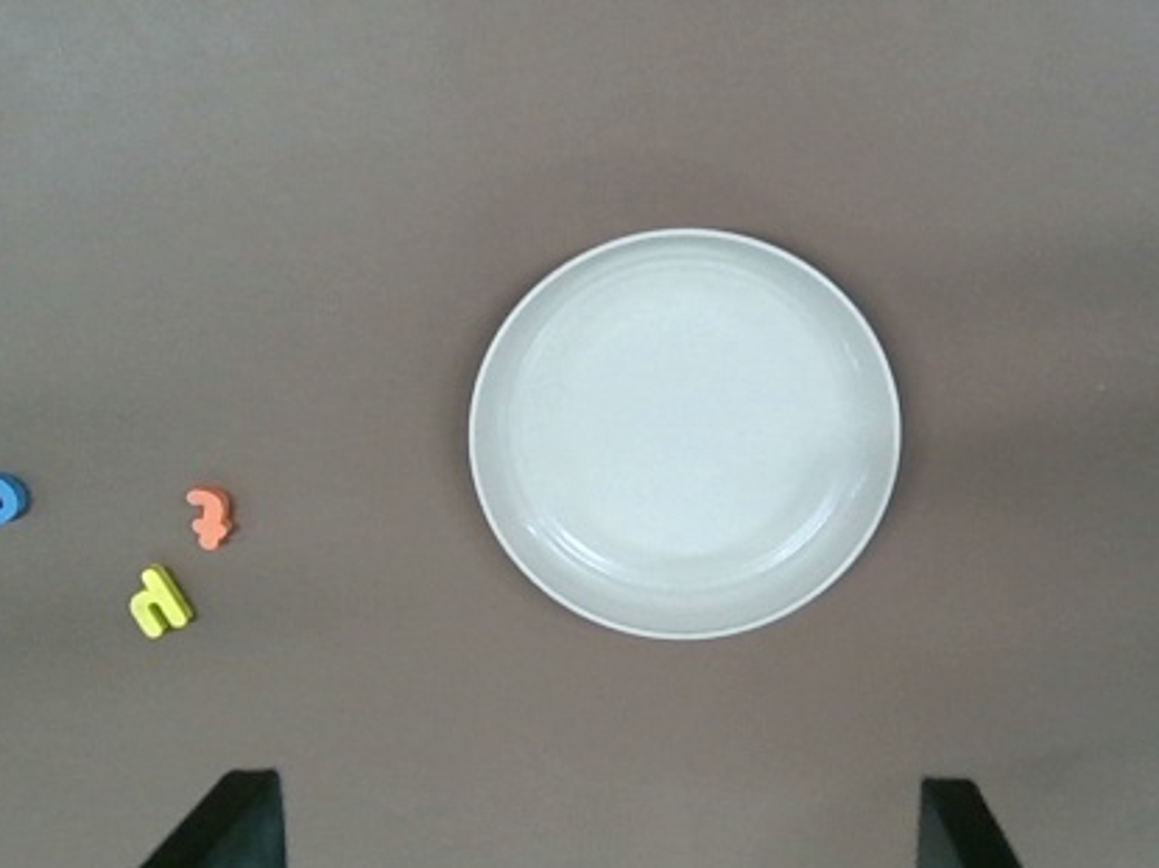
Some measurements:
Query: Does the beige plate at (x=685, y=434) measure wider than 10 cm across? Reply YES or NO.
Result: YES
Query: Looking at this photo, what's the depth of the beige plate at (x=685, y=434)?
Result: Approx. 518 mm
